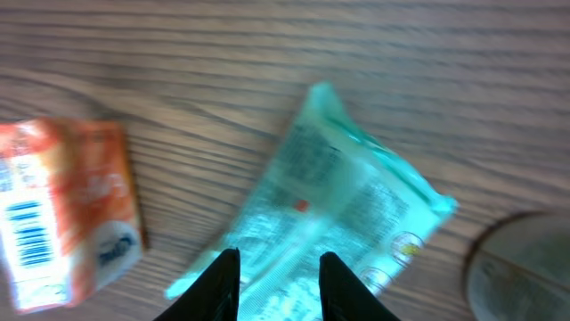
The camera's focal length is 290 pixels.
- If this photo were flipped vertically, top to bottom, would the orange packet near x=69, y=218 be on the left or right side of the green packet near x=341, y=200?
- left
- Looking through the back of a transparency of this image, is the orange packet near x=69, y=218 on the right or left of the green packet near x=341, y=200?
- right
